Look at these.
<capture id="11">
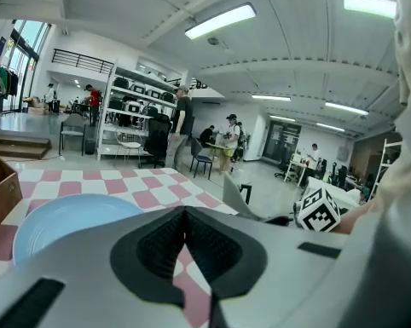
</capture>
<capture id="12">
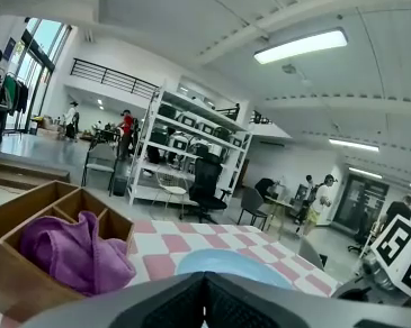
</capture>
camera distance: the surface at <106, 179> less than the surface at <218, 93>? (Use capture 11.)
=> Yes
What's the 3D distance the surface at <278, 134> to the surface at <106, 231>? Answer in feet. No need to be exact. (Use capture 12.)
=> It's about 18 ft.
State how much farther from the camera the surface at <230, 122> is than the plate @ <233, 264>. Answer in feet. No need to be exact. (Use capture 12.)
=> It's 10 ft deeper.
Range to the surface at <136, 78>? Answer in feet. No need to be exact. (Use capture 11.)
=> Roughly 7 ft from the viewpoint.
